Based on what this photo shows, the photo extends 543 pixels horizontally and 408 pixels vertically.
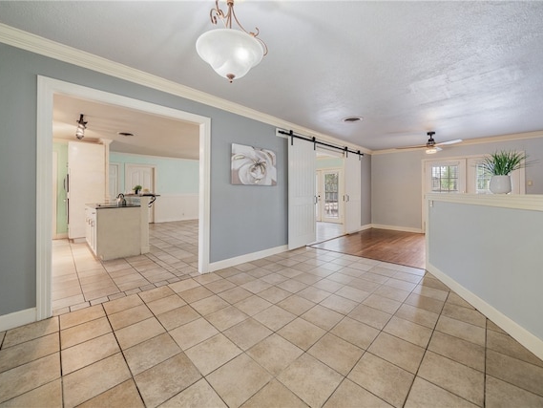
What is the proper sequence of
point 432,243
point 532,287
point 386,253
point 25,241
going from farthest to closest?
point 386,253 > point 432,243 > point 25,241 > point 532,287

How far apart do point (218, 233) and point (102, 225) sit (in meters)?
2.14

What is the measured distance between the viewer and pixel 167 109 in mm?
2922

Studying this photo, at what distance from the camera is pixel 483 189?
573 centimetres

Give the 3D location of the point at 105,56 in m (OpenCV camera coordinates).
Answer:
(-1.66, -1.48, 2.36)

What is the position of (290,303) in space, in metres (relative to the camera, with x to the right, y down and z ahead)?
(0.20, 1.04, 2.44)

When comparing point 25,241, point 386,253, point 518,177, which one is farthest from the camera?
point 518,177

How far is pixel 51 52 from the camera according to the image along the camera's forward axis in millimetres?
2173

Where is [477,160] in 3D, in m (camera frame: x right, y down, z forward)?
(5.19, -1.11, 5.73)

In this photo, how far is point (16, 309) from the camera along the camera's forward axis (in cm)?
206

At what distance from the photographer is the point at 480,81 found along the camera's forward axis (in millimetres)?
2699

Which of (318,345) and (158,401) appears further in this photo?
(318,345)

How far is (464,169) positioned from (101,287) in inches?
312

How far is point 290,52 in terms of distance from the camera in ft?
7.20

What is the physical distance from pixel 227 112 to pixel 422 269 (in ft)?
12.4

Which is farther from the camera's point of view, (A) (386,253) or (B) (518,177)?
(B) (518,177)

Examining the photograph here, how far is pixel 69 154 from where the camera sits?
209 inches

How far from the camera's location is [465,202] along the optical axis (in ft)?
8.48

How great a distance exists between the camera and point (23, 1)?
66.6 inches

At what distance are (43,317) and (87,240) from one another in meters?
3.39

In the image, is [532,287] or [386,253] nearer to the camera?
[532,287]

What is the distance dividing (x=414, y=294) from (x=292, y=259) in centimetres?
190

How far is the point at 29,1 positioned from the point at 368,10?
244cm
